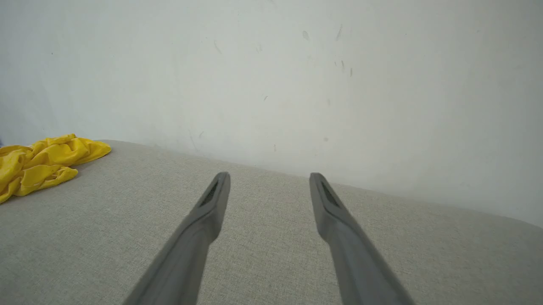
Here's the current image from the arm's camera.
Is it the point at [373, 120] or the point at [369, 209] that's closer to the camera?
The point at [369, 209].
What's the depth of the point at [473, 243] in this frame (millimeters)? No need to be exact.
About 277 millimetres.
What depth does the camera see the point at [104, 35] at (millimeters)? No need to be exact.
About 552 millimetres.
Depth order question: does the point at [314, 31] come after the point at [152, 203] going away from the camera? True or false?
True.
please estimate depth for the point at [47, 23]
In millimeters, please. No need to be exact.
About 598 millimetres.
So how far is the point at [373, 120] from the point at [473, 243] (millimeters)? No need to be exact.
About 254 millimetres.
